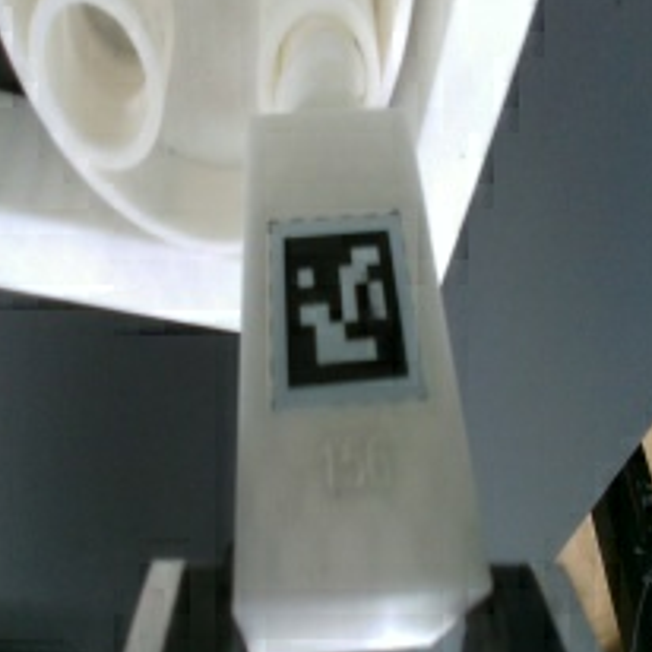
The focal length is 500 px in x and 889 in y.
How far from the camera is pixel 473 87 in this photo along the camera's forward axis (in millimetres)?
132

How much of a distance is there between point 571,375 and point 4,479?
28.9cm

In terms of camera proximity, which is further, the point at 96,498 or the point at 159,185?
the point at 96,498

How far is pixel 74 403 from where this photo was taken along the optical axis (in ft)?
0.771

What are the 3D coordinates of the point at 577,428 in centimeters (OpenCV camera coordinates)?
(13.3, 3.1, 26.6)

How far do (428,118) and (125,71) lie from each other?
0.283 ft

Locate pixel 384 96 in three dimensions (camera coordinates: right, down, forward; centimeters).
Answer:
(1.7, -3.7, 14.2)

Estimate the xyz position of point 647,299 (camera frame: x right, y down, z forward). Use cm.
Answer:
(14.2, -0.7, 22.2)

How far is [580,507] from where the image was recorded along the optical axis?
306 millimetres

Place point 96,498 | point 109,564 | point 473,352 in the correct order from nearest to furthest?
point 473,352
point 96,498
point 109,564

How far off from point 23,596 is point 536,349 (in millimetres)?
321

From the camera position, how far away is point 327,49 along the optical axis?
0.394 ft

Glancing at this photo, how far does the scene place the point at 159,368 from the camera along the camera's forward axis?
22.7 cm

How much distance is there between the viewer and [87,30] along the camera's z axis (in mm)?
141

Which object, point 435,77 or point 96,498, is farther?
point 96,498

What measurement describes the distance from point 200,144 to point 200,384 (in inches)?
3.58

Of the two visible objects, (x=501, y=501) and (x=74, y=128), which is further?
(x=501, y=501)

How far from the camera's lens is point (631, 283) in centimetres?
21.7

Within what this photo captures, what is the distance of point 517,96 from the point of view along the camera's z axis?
0.563ft

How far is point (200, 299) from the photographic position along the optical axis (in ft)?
0.542

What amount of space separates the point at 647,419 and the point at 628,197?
104mm

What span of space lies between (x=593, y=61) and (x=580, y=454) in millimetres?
151

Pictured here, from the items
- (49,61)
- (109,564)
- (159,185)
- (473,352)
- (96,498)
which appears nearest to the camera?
(49,61)
